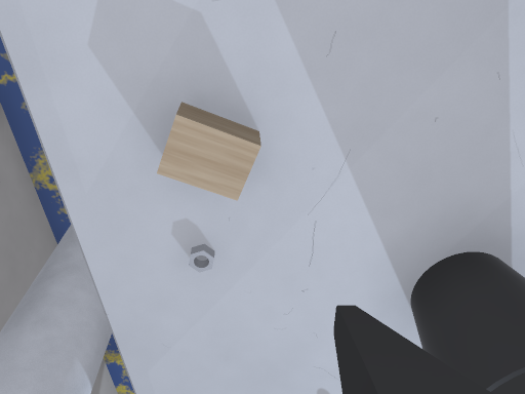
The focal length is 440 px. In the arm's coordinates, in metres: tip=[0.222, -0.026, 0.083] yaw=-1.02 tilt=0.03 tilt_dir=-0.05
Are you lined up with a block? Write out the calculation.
Block: at (209, 152)
Where the gripper would land: (189, 143)
Offset right in the picture ~ 0.009 m
Offset up in the picture ~ -0.004 m
Picture right, in the arm's axes = (cos(yaw), sin(yaw)) = (cos(-1.02), sin(-1.02)) = (0.523, -0.852)
Picture up, in the arm's axes = (-sin(yaw), cos(yaw)) = (0.852, 0.523)
Move = offset right * picture right + offset up * picture up = 0.009 * (0.523, -0.852) + (-0.004) * (0.852, 0.523) = (0.001, -0.010) m
Goal = tip + move = (0.222, -0.026) + (0.001, -0.010) = (0.223, -0.036) m
Distance to move = sqrt(0.001**2 + (-0.010)**2) = 0.010 m
Lined up (within 0.02 m)? 0.010 < 0.02, so yes
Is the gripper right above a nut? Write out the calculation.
Nut: at (201, 264)
Where the gripper would land: (189, 143)
Offset right in the picture ~ 0.000 m
Offset up in the picture ~ -0.077 m
Picture right, in the arm's axes = (cos(yaw), sin(yaw)) = (cos(-1.02), sin(-1.02)) = (0.523, -0.852)
Picture up, in the arm's axes = (-sin(yaw), cos(yaw)) = (0.852, 0.523)
Move = offset right * picture right + offset up * picture up = 0.000 * (0.523, -0.852) + (-0.077) * (0.852, 0.523) = (-0.066, -0.040) m
Goal = tip + move = (0.222, -0.026) + (-0.066, -0.040) = (0.156, -0.066) m
Distance to move = sqrt((-0.066)**2 + (-0.040)**2) = 0.077 m
Lined up (within 0.02 m)? 0.077 >= 0.02, so no
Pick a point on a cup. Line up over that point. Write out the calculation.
Cup: at (474, 319)
Where the gripper would land: (189, 143)
Offset right in the picture ~ 0.129 m
Offset up in the picture ~ -0.076 m
Picture right, in the arm's axes = (cos(yaw), sin(yaw)) = (cos(-1.02), sin(-1.02)) = (0.523, -0.852)
Picture up, in the arm's axes = (-sin(yaw), cos(yaw)) = (0.852, 0.523)
Move = offset right * picture right + offset up * picture up = 0.129 * (0.523, -0.852) + (-0.076) * (0.852, 0.523) = (0.003, -0.150) m
Goal = tip + move = (0.222, -0.026) + (0.003, -0.150) = (0.225, -0.176) m
Distance to move = sqrt(0.003**2 + (-0.150)**2) = 0.150 m
Lined up already (within 0.02 m)? 0.150 >= 0.02, so no
